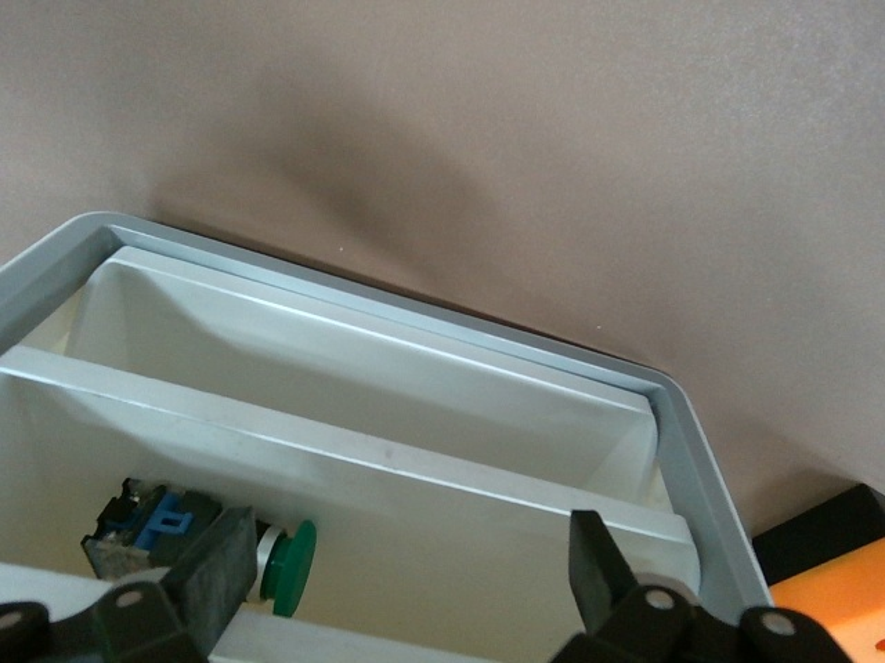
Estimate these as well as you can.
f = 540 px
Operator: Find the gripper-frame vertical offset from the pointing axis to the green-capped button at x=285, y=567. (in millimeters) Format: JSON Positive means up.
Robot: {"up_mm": -26}
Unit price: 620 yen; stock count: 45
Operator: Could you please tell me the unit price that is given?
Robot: 620 yen
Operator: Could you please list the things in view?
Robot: Divided white container with grey rim, green-capped push button, black gripper fingers, orange and black object, brownish-grey surface
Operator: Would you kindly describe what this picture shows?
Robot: A black gripper is over a white, grey-rimmed container with long compartments, one of which holds a push button with a green cap, and something orange and black is at the right edge.
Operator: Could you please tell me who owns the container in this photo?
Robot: The photo can't show that.
